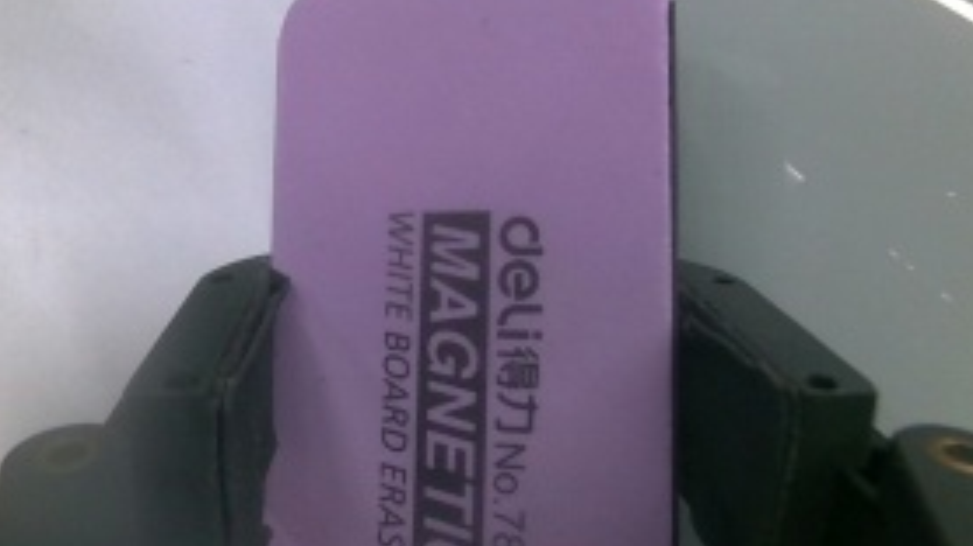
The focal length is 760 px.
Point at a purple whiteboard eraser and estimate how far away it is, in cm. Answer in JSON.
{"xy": [470, 484], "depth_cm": 7.7}
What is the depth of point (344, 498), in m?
0.081
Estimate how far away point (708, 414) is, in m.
0.076
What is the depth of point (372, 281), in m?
0.084
